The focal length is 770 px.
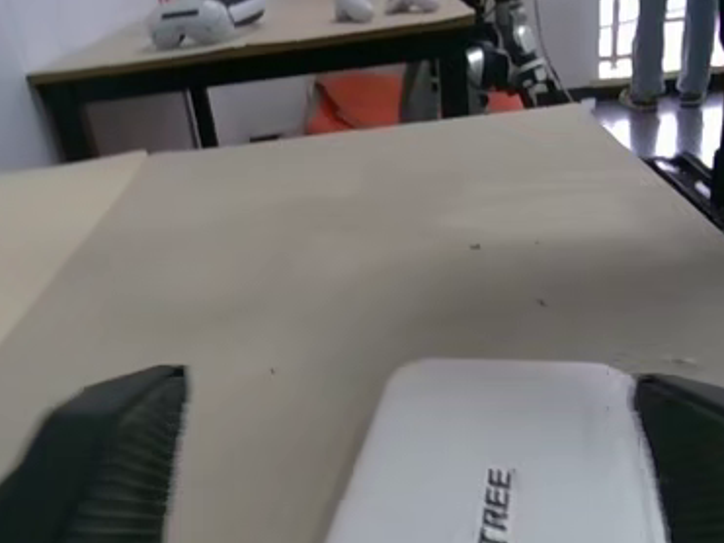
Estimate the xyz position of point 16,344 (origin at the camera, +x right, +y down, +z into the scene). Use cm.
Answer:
(-18.3, 3.9, 40.3)

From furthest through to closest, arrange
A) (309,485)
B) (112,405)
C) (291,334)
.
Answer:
(291,334) → (309,485) → (112,405)

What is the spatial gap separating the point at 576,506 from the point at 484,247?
0.228 meters

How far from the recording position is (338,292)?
406mm

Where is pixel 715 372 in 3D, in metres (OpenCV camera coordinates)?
(0.138, 0.039, 0.297)

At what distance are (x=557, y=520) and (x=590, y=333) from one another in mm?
129

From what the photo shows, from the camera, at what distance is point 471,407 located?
28.1 centimetres

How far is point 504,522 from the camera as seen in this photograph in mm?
224

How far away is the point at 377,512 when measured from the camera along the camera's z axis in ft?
0.770

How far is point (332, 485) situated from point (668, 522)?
17.8 cm

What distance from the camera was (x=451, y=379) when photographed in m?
0.299

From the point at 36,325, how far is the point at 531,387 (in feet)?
0.911

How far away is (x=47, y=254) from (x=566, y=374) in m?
0.375

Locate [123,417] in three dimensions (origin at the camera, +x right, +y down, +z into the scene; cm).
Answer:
(-2.5, 1.5, 7.8)

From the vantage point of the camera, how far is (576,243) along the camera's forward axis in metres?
0.430

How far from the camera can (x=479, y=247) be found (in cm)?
44.0

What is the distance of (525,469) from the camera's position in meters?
0.245

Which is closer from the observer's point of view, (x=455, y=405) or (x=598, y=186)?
(x=455, y=405)

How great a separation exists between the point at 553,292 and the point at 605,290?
25 mm

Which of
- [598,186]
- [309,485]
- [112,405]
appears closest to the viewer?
[112,405]

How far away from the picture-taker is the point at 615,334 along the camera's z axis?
331mm

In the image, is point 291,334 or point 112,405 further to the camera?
point 291,334

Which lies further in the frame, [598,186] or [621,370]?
[598,186]
